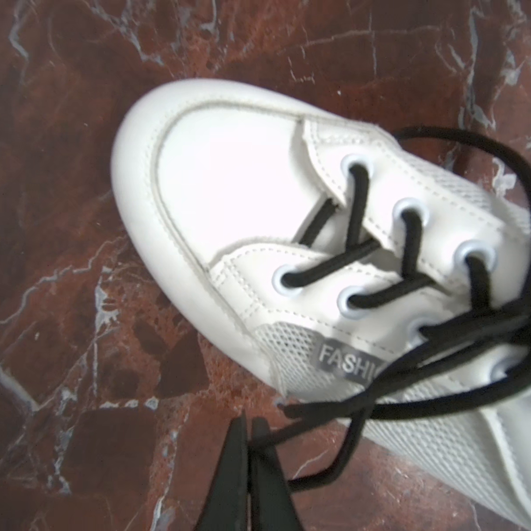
**After rotating the image 180 degrees, would the shoe at <404, 299> be shown lower than the top eyelet at <354, 159>?**
no

**Turning the photo 90 degrees so its left edge becomes the bottom, would the shoe at <404, 299> be below or above the gripper?**
above

**Hooking the top eyelet at <354, 159> and towing it leftward across the picture would take it which way, toward the centre or away from the centre?**
toward the centre

